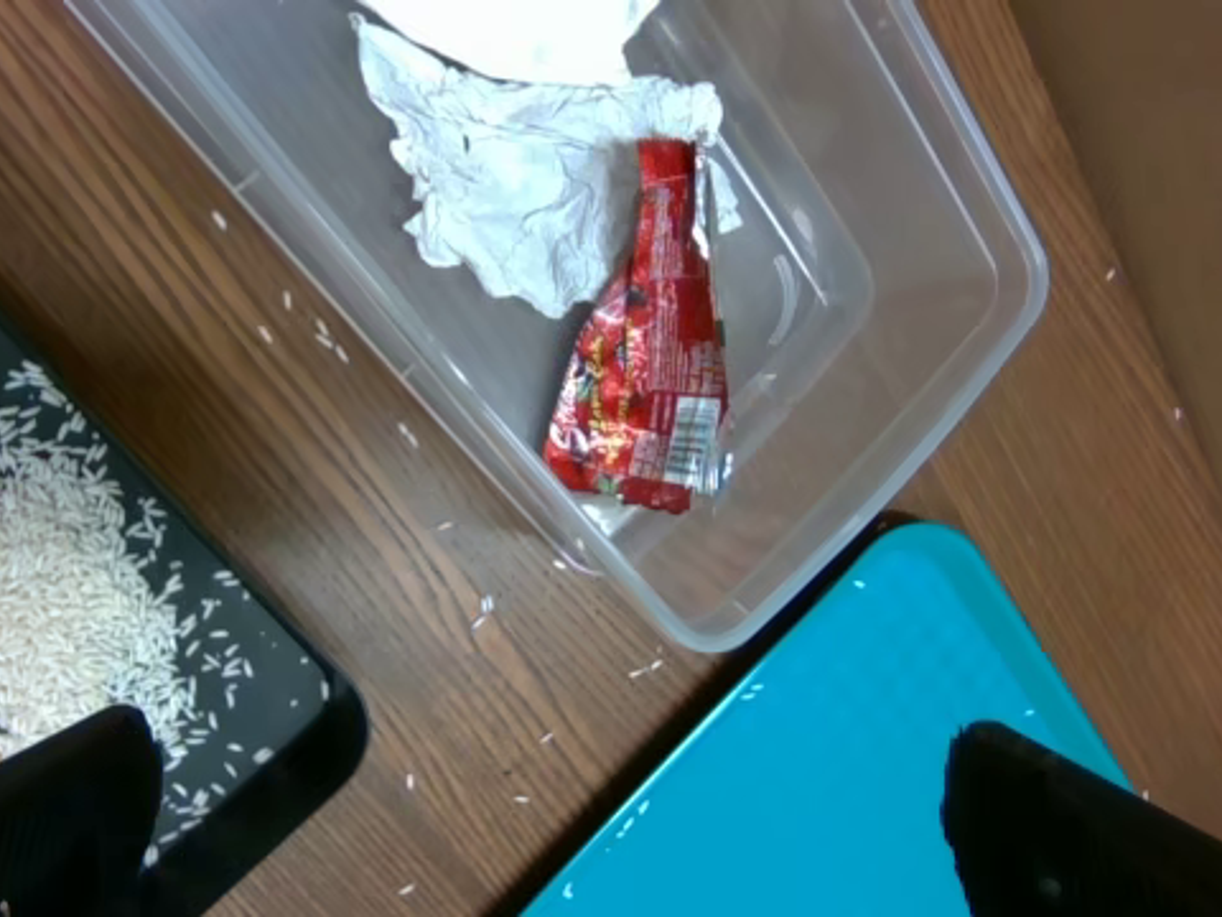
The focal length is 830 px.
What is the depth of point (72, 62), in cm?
26.3
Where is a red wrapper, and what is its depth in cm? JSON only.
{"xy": [640, 416], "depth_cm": 31.4}
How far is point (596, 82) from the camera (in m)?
0.292
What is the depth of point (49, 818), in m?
0.076
